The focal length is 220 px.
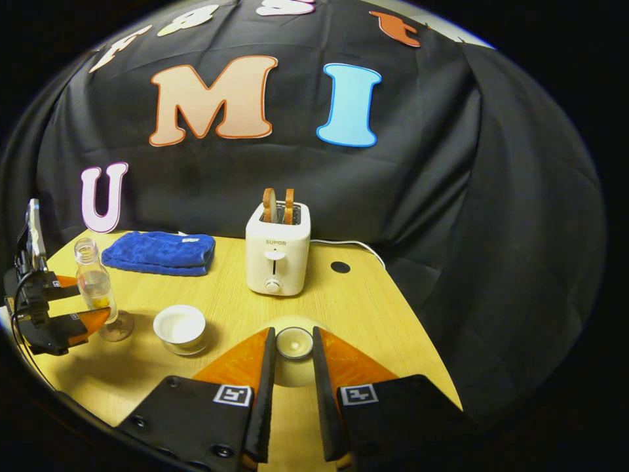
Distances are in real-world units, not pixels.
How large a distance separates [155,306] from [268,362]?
384mm

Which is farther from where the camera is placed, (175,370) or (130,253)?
(130,253)

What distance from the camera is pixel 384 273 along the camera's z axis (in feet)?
1.820

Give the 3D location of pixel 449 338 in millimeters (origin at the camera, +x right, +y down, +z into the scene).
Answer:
(524, 427, 584)

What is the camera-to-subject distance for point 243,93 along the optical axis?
0.414m

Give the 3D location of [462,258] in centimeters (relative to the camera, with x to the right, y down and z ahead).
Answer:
(51.4, 8.2, 59.5)

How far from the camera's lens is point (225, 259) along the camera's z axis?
1.735 ft

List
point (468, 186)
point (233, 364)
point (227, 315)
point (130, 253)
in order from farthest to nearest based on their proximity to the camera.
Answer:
point (468, 186), point (130, 253), point (227, 315), point (233, 364)

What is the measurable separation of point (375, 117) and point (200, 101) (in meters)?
0.482

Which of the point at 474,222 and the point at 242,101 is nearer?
the point at 242,101

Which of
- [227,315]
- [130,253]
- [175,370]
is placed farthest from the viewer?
[130,253]

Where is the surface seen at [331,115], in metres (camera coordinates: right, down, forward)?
(0.054, -0.364, 0.478)

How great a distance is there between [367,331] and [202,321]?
0.295 metres

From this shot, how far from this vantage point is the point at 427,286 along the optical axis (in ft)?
2.238

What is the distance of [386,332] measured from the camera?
35.5 centimetres

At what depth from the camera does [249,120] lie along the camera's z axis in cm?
46.9

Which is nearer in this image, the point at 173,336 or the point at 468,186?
the point at 173,336

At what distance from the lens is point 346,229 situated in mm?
624

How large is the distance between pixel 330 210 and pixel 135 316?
0.575 meters

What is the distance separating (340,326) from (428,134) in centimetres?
62.5

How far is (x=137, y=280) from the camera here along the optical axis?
36.5 centimetres

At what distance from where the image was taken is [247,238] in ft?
1.222

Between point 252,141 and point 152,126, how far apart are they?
330mm
